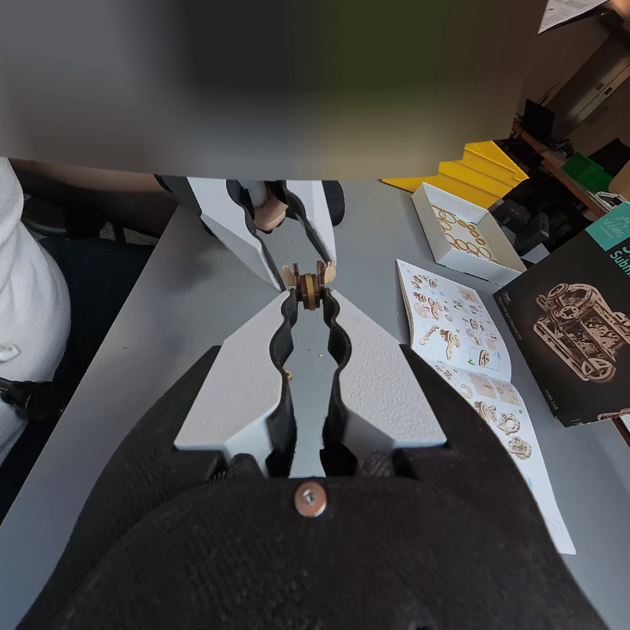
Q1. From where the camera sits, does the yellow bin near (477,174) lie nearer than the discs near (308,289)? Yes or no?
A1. No.

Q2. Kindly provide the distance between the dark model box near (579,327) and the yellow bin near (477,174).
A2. About 34.4 cm.

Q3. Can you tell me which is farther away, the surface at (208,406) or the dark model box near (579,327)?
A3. The dark model box near (579,327).

